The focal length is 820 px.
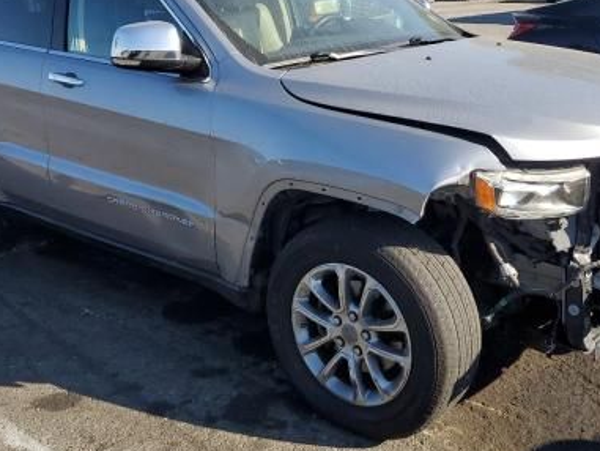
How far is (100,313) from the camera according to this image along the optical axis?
4.39 meters

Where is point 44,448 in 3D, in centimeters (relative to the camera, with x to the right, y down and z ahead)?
(-99, 86, 321)

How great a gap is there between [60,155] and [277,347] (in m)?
1.61

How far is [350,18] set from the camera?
395 centimetres

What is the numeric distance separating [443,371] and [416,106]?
3.10ft

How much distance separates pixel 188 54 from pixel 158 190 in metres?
0.63

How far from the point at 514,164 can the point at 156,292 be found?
2.48 meters

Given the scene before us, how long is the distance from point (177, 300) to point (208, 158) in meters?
1.35

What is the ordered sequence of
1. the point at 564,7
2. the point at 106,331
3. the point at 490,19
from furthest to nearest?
1. the point at 490,19
2. the point at 564,7
3. the point at 106,331

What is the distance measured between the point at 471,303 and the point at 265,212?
90 centimetres

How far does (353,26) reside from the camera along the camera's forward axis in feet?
12.8

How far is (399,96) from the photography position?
9.89ft

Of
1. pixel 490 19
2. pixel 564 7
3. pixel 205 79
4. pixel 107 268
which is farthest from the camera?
pixel 490 19

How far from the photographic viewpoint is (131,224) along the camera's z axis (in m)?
3.88

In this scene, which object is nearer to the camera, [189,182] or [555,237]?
[555,237]

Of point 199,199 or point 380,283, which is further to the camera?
point 199,199

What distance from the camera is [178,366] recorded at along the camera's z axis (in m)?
3.81

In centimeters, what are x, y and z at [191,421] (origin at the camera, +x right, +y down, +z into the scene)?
(-44, 80, 337)

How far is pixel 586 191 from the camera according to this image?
2899mm

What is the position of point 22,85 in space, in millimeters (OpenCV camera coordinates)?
(-1461, -735, 4278)

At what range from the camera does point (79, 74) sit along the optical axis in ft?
13.0

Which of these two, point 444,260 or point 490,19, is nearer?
point 444,260

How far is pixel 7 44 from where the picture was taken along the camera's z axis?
4.46 meters
